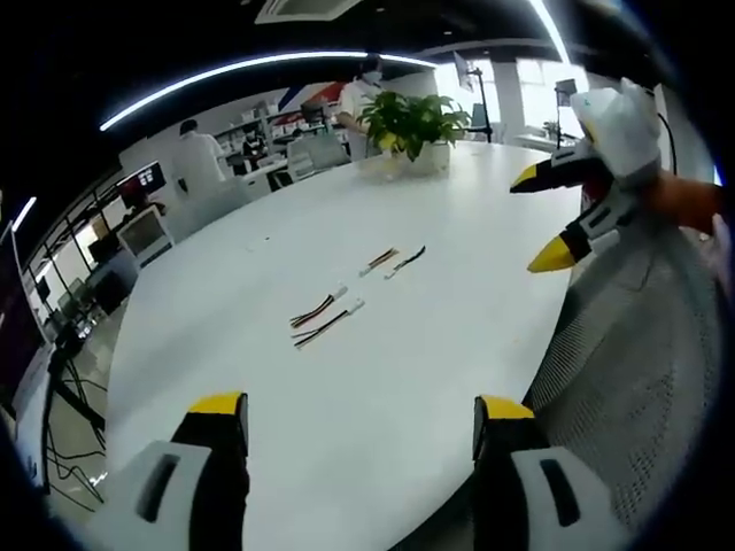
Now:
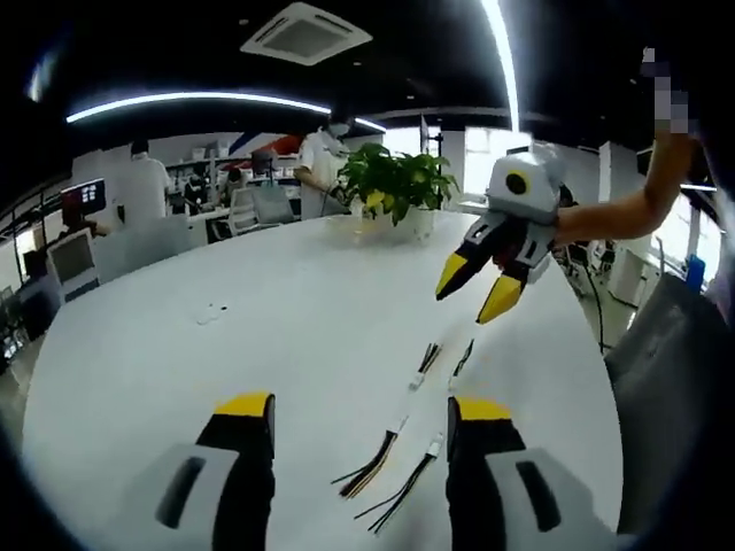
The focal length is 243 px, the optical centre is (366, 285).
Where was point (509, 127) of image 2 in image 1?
[559, 59]
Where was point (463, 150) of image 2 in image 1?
[518, 82]
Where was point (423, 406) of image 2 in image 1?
[362, 285]
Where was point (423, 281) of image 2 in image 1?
[419, 206]
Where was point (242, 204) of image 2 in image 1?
[299, 154]
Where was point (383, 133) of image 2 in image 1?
[433, 69]
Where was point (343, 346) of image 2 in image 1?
[334, 251]
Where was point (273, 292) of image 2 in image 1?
[305, 223]
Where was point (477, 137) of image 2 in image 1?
[529, 68]
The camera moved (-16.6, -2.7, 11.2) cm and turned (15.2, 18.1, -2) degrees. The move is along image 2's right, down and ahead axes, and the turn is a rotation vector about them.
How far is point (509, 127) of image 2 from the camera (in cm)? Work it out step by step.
In image 1: (559, 59)
Lens distortion: too large to triangulate
Depth by eye ≈ 357.6 cm
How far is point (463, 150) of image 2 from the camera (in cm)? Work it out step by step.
In image 1: (518, 82)
Lens distortion: too large to triangulate
Depth by eye ≈ 438.9 cm
